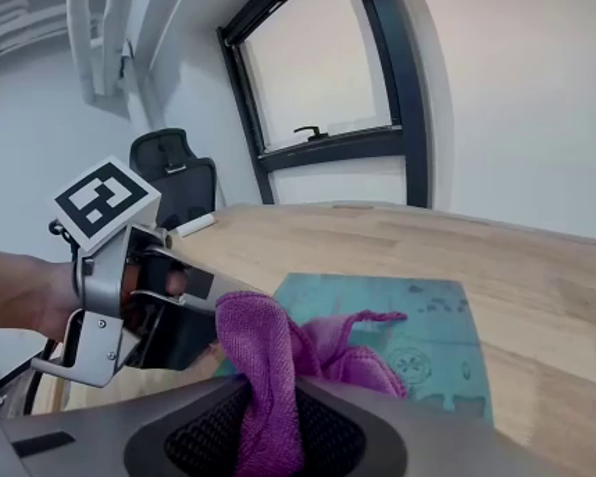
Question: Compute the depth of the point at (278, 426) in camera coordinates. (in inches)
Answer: 2.9 in

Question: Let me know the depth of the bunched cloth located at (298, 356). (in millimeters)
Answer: 100 mm

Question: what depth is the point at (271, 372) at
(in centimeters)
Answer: 8.6 cm

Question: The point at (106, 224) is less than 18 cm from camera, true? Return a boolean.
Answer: true

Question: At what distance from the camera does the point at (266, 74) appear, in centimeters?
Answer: 97.9 cm

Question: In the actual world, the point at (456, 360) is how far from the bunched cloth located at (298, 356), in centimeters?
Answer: 9.7 cm

